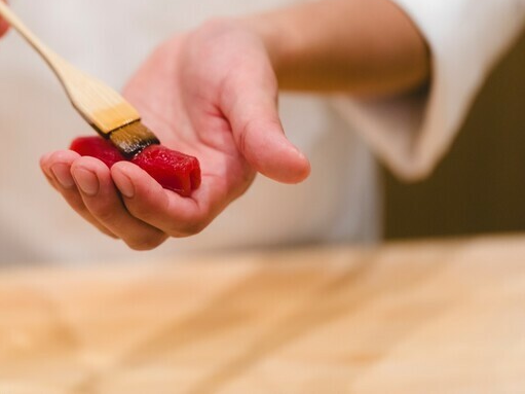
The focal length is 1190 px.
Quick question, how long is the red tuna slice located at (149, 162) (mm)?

69

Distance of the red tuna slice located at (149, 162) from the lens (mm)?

635

